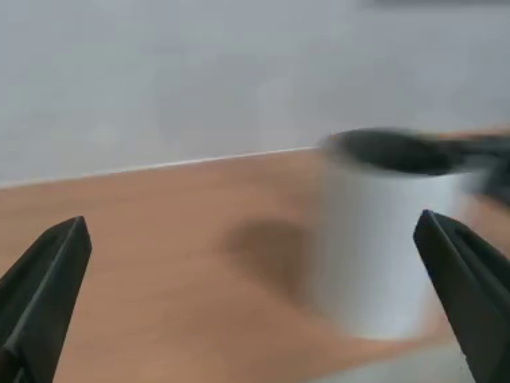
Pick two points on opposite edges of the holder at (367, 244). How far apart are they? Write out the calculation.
Physical size: about 22.1 cm
Opposite edges: (335, 320), (415, 133)
Size in the image = sqrt((415 - 335)^2 + (320 - 133)^2) = 203 px
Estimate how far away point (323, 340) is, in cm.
49.0
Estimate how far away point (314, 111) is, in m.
0.986
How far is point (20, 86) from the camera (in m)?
0.759
